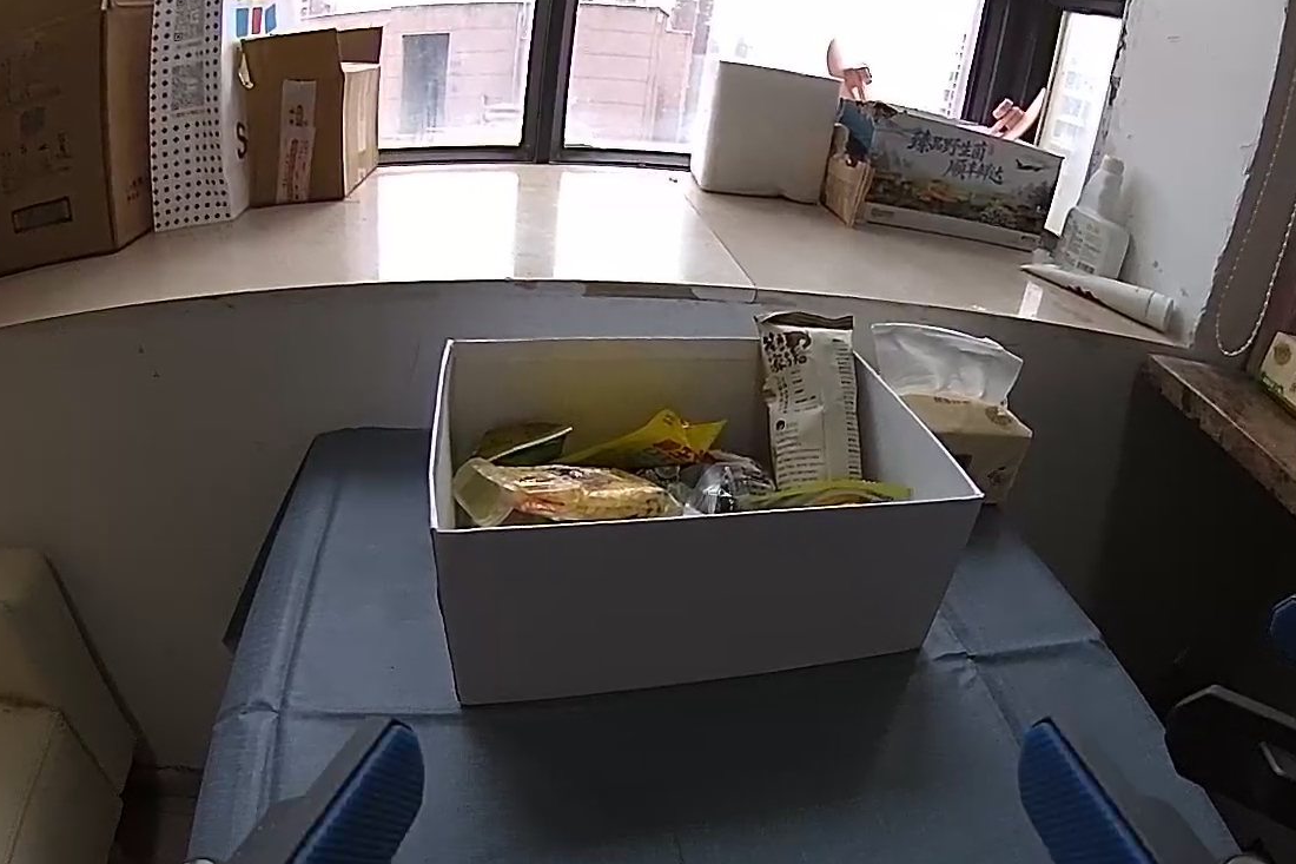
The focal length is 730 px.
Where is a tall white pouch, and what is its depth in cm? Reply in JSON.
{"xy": [810, 401], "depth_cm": 48.6}
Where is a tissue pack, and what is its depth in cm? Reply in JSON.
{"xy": [959, 414], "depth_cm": 55.7}
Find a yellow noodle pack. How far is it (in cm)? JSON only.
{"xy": [564, 494], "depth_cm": 37.6}
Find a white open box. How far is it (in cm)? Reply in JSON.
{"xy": [692, 589], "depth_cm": 35.8}
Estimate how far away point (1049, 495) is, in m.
0.806
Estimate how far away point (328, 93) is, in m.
0.628
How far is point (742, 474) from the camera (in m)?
0.482
